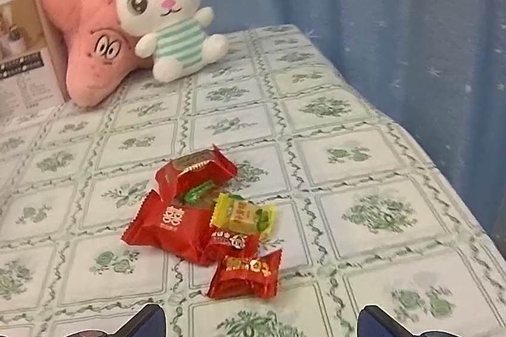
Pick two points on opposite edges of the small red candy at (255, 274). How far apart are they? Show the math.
Actual size ≈ 4.1 cm
Opposite edges: (214, 274), (278, 274)
Apparent size = 278 − 214 = 64 px
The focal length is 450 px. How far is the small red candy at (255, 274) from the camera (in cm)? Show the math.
Depth = focal length × actual size ÷ apparent size = 450 × 4.1 ÷ 64 = 28.8 cm
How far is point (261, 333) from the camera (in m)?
0.263
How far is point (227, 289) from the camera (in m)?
0.284
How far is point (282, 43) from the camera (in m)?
0.672
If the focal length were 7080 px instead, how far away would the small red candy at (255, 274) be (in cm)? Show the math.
Depth = focal length × actual size ÷ apparent size = 7080 × 4.1 ÷ 64 = 453.6 cm
